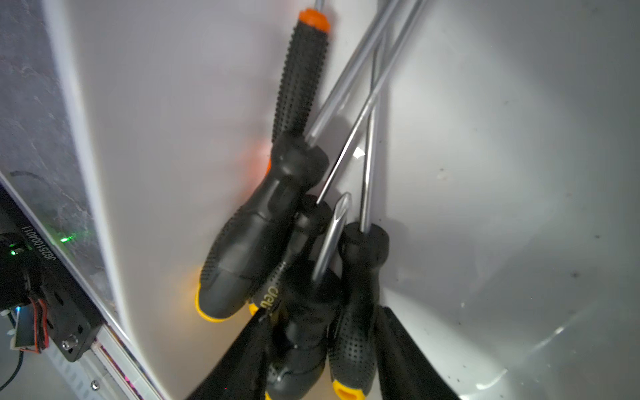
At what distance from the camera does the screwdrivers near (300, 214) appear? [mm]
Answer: 90 millimetres.
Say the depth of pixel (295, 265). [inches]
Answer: 3.8 inches.
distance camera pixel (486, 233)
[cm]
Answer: 8.8 centimetres.
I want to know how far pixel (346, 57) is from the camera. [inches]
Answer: 3.3 inches.
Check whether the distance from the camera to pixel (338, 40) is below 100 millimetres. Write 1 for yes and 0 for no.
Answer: 1
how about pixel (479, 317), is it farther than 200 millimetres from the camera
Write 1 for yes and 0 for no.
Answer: 0
